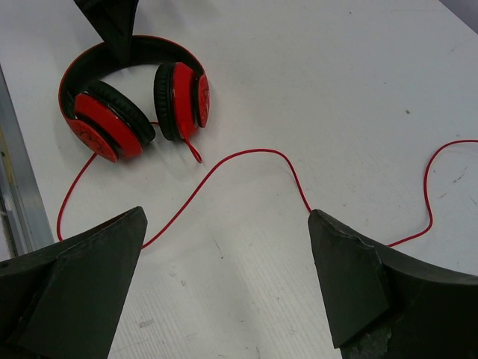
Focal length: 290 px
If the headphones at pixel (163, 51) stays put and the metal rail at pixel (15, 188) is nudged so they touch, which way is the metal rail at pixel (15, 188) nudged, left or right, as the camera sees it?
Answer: Right.
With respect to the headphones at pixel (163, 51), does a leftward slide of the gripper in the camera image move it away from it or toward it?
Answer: Toward it.
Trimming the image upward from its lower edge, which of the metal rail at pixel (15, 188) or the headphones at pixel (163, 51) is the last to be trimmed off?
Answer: The headphones.
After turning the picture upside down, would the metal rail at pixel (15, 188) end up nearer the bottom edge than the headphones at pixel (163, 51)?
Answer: No.
